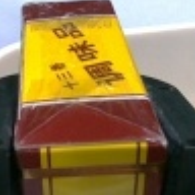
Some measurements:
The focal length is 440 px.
How far off is the box near (86, 159) from whoever took this picture? Round it. Spell it out.
eight centimetres

In terms of distance to the camera, which is greater: the spot at pixel (59, 187) or the spot at pixel (43, 1)?
the spot at pixel (43, 1)

depth from camera for the spot at pixel (5, 37)
Round it. Spell it out.
thirty-three centimetres

What depth would a depth sensor at the camera report for the spot at pixel (133, 78)? Round it. Spell it out.
nine centimetres

Quick one: depth of the spot at pixel (131, 114)? Round it. Spell it out.
eight centimetres

What's the depth of the spot at pixel (59, 135) in this frame? Round it. Spell it out.
eight centimetres

